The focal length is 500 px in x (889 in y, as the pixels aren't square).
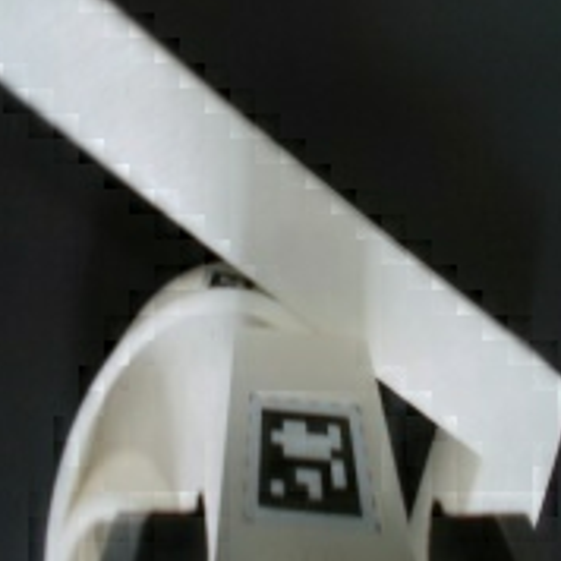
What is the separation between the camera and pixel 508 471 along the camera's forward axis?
0.14 m

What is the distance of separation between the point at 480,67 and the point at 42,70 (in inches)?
5.08

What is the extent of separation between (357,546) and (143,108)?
0.286ft

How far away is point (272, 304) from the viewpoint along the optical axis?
0.459 ft

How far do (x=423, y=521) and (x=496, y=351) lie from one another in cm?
4.7

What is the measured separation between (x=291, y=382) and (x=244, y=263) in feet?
0.14

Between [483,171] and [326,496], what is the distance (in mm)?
110

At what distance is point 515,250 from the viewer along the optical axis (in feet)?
0.55

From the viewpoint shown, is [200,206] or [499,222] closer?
[200,206]

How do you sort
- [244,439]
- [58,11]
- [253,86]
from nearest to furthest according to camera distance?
1. [244,439]
2. [58,11]
3. [253,86]

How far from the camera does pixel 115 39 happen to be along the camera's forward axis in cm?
12.7

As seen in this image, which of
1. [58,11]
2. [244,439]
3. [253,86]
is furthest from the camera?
[253,86]

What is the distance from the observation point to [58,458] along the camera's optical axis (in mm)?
170

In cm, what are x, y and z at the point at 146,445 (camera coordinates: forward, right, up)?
(15.9, -4.3, -3.0)

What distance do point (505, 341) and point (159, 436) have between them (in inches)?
4.19

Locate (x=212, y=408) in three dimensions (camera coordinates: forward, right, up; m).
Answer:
(0.161, -0.022, -0.023)

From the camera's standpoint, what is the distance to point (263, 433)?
0.09 m

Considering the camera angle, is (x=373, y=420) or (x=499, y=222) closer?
(x=373, y=420)

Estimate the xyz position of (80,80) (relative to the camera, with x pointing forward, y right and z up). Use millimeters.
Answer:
(129, -51, 29)

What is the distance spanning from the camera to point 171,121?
0.13 metres

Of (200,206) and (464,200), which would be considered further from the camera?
(464,200)

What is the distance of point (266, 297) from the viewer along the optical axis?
5.52 inches

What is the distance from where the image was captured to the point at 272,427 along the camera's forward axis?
0.09 m
